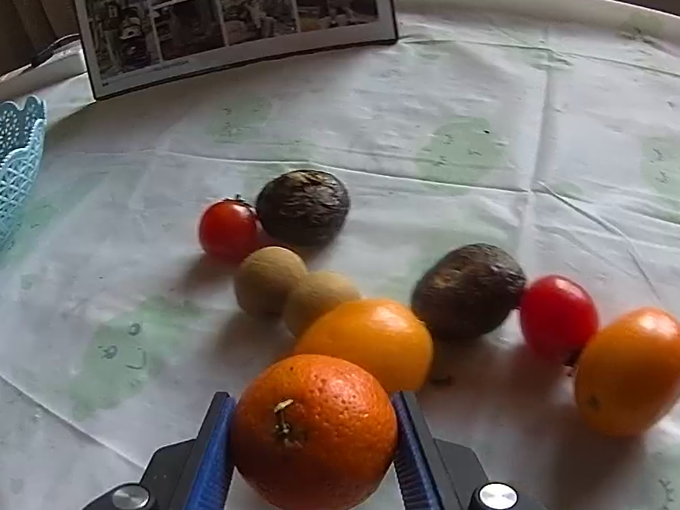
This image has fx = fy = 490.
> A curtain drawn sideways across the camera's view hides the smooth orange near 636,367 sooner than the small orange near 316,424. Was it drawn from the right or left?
right
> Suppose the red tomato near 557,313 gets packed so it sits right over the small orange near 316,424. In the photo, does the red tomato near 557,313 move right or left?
left
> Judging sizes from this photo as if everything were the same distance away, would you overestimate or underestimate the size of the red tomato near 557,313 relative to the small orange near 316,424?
underestimate
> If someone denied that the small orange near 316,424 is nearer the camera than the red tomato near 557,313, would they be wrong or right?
wrong
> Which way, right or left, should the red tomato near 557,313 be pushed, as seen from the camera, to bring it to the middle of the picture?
left
